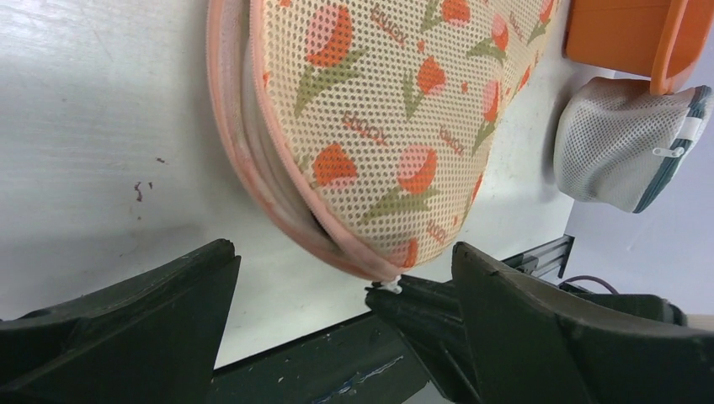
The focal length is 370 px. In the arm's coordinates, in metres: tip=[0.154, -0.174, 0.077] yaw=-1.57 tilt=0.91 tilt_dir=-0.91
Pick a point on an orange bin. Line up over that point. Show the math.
Orange bin: at (638, 37)
Where the gripper would land: (342, 247)
Error right in the picture ≈ 0.392 m
Error up in the picture ≈ 0.095 m
Picture right, in the arm's axes = (cos(yaw), sin(yaw)) = (cos(-1.57), sin(-1.57)) = (0.001, -1.000)
Picture up, in the arm's axes = (-sin(yaw), cos(yaw)) = (1.000, 0.001)
Move = error right × picture right + error up × picture up = 0.392 × (0.001, -1.000) + 0.095 × (1.000, 0.001) = (0.095, -0.392) m
New position = tip + move = (0.154, -0.174) + (0.095, -0.392) = (0.249, -0.566) m
Distance to move = √(0.095² + (-0.392)²) = 0.403 m
Lined up already (within 0.02 m)? 0.403 ≥ 0.02, so no
